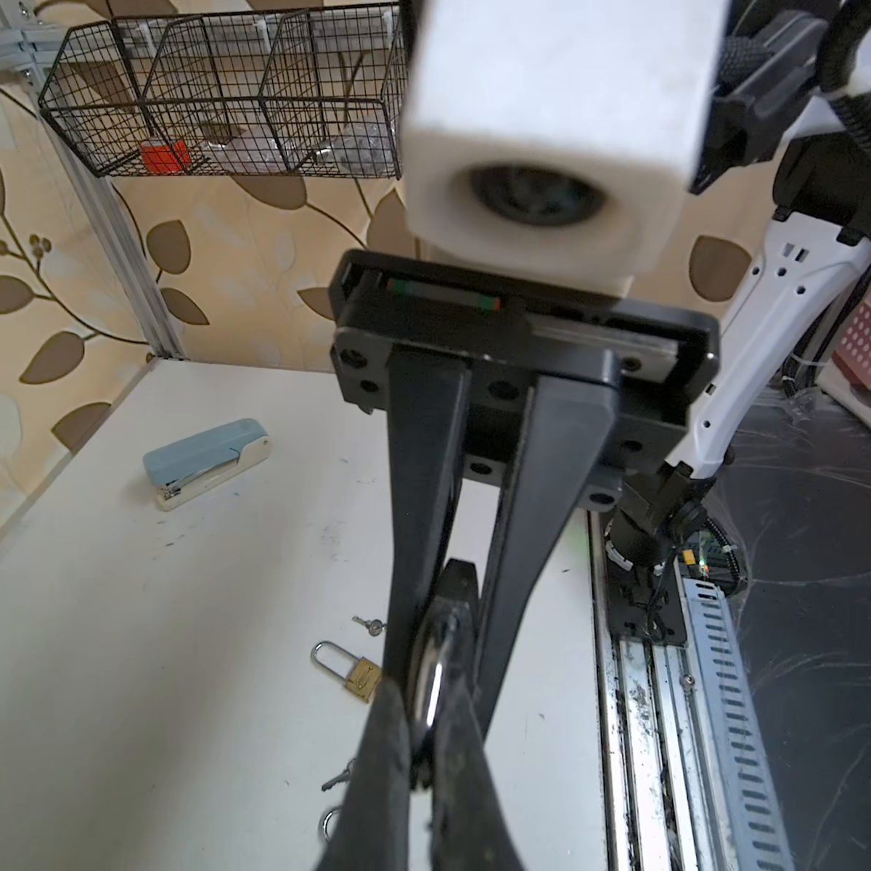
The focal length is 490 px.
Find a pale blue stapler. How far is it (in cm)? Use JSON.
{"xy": [186, 467], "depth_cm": 59.5}
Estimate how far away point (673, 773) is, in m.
0.40
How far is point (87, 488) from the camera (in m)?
0.65
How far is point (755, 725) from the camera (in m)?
0.41
